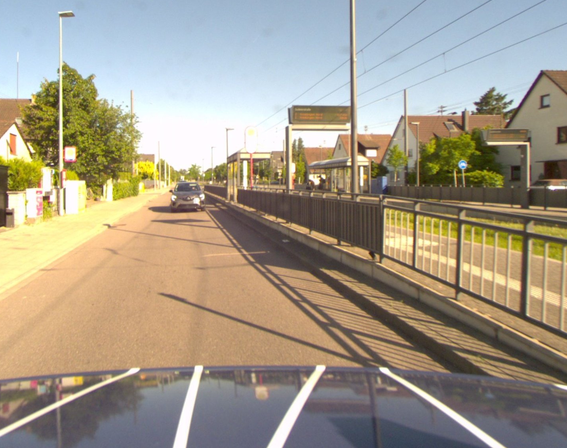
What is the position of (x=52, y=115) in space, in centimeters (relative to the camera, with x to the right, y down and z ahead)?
(-1668, -770, 2240)

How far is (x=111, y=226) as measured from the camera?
12.7 metres

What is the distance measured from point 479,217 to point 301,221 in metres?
9.96

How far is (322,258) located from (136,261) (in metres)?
3.92

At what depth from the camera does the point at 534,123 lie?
34.2 meters

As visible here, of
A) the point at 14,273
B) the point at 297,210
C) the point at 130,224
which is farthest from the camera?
the point at 130,224

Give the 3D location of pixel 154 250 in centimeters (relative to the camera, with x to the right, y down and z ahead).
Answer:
(-329, 70, 868)

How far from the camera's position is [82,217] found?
557 inches

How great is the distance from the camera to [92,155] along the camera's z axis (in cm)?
2224

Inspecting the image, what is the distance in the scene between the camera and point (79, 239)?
9881 mm

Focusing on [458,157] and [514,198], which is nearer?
[514,198]

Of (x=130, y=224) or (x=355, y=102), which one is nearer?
(x=355, y=102)

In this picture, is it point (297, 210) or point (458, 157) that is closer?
point (297, 210)

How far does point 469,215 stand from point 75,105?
22.6 metres

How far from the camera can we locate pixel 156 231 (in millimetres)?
11934

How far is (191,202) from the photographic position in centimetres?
1775

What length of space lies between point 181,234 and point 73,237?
3383 mm

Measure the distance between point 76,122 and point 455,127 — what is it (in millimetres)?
45813

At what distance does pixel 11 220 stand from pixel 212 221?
7.45 metres

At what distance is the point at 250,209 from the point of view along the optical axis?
14.9m

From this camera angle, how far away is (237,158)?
18038mm

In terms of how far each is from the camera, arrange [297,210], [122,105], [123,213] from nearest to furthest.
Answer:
[297,210], [123,213], [122,105]

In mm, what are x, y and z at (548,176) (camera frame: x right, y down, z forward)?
(19838, -4015, 33653)
